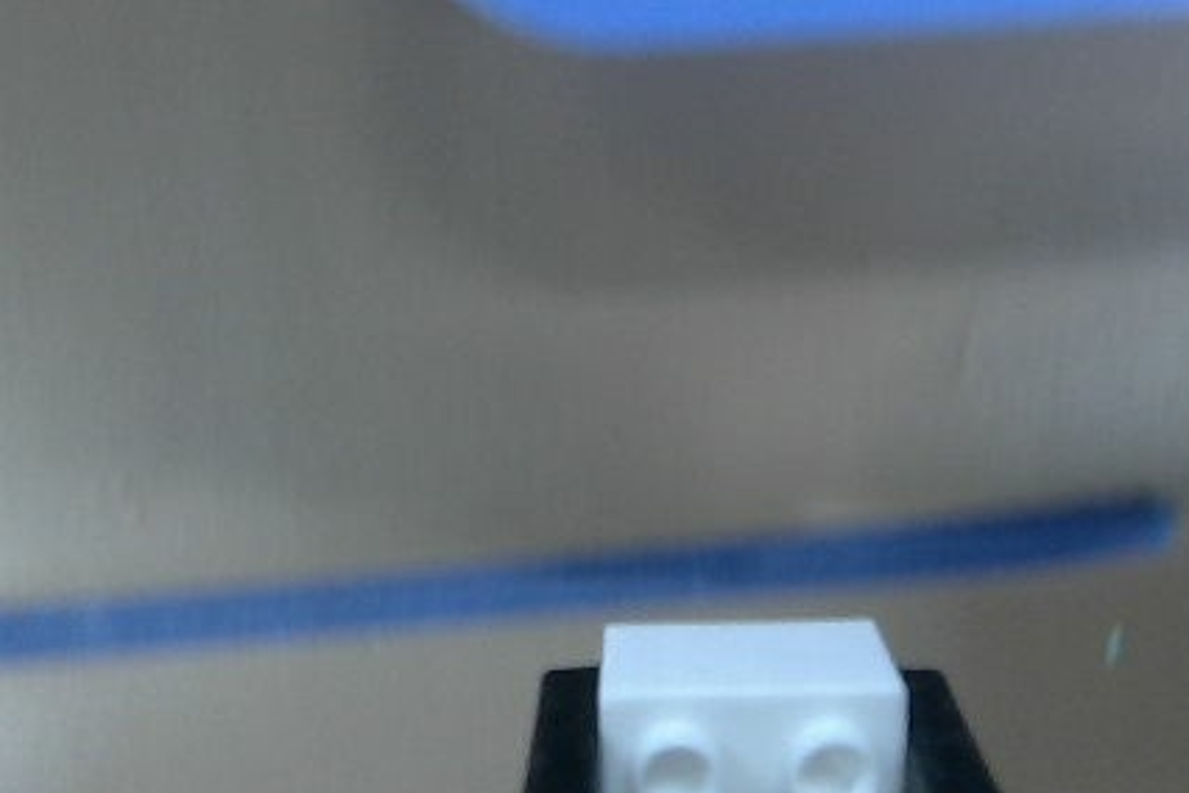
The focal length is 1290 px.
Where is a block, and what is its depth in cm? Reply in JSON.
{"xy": [754, 735], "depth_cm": 13.0}
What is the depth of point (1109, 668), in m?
0.219
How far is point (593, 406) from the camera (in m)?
0.219
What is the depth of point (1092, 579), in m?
0.218
